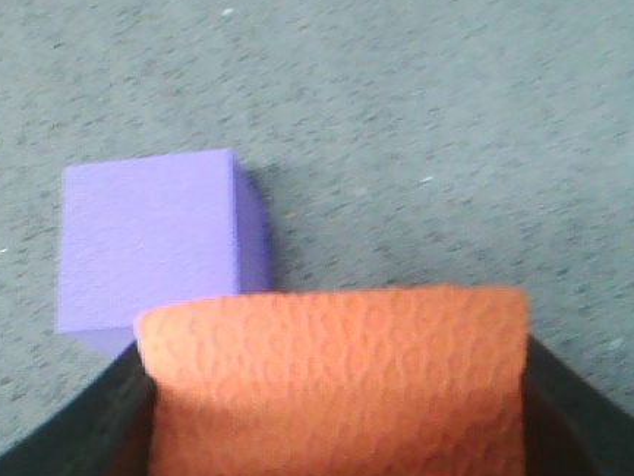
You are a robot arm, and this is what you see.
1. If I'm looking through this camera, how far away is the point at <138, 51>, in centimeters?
It's about 34.5 centimeters away.
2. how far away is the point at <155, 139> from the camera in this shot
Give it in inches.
It's roughly 12.9 inches from the lens.
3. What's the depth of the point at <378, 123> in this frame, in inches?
Estimated at 12.4 inches.
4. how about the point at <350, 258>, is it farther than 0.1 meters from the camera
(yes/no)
yes
